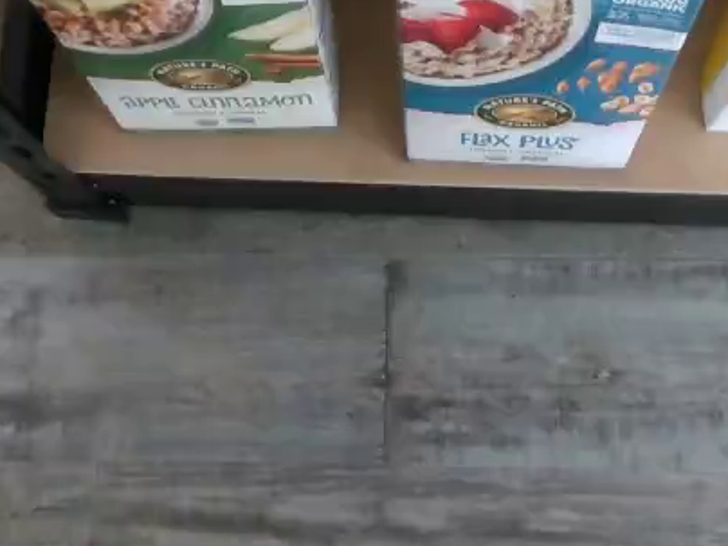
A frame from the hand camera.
The real-world distance between the point at (x=0, y=455) and the point at (x=572, y=355) is approximately 36 centimeters.
The real-world distance between the point at (x=449, y=265) and the point at (x=492, y=483) is approximately 14 centimeters.
The real-world distance between the point at (x=485, y=469) and the point at (x=482, y=361) is approximately 7 centimeters.
Along the camera's viewing axis, the point at (x=355, y=435) is 68 centimeters out.
The range from the camera to the point at (x=572, y=355) is 68 centimeters.
